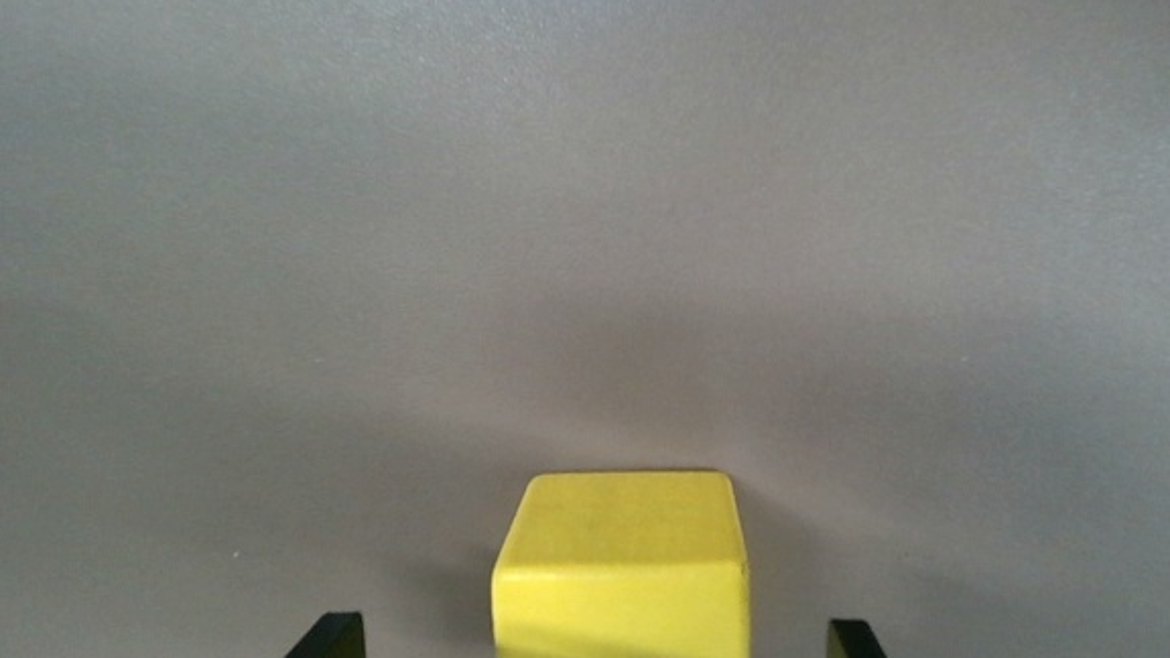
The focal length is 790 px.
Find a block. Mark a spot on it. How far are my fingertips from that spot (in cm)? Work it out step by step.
Where the fingertips would meet: at (603, 638), depth ~ 16.4 cm
Block: at (620, 577), depth ~ 15.1 cm
Ahead = object depth - fingertip depth = 15.1 - 16.4 = -1.3 cm
Right of the fingertips ~ 0.4 cm
Down from the fingertips ~ -1.6 cm
Straight-line distance = sqrt(ahead**2 + right**2 + down**2) = sqrt((-1.3)**2 + 0.4**2 + (-1.6)**2) = 2.1 cm
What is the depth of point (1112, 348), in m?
0.185
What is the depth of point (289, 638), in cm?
21.0
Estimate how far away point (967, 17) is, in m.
0.170
